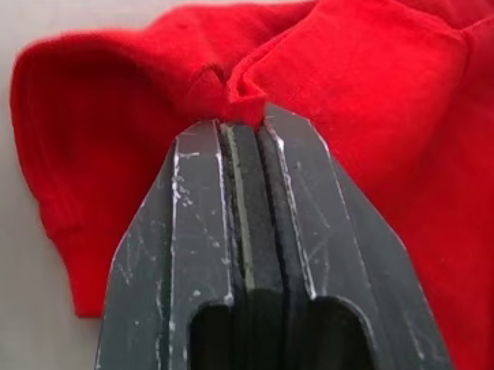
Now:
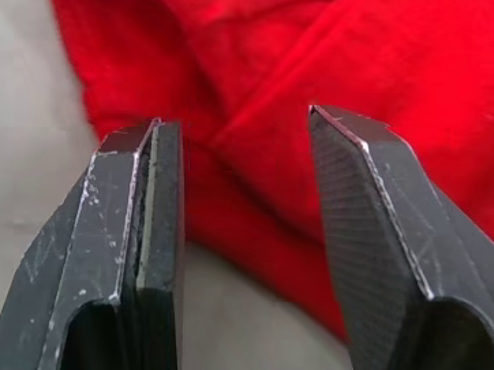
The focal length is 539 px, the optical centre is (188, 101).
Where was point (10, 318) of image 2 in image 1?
on the gripper
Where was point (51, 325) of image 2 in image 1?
on the gripper
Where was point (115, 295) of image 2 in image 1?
on the gripper
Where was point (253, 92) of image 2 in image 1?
hidden
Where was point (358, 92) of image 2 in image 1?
hidden
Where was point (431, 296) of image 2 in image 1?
on the gripper
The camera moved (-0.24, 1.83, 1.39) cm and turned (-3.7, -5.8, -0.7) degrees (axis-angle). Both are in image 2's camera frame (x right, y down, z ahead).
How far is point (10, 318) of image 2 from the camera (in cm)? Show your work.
Same point in image 1: it moves with the camera, so can't triangulate
Depth by eye ≈ 5.5 cm
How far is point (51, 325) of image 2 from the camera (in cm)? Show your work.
Same point in image 1: it moves with the camera, so can't triangulate
Depth by eye ≈ 5.4 cm
